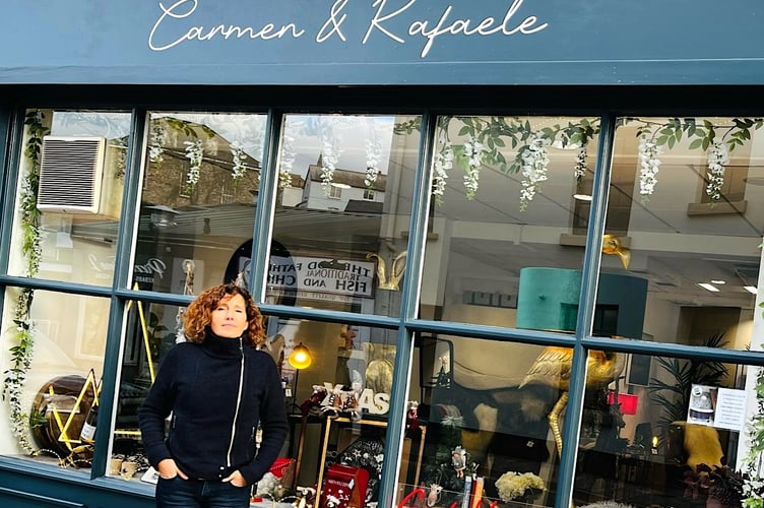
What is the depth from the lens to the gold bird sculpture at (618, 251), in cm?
397.9
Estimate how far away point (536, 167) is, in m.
4.20
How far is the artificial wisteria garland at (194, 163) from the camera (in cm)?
484.0
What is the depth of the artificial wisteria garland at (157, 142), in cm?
480.5
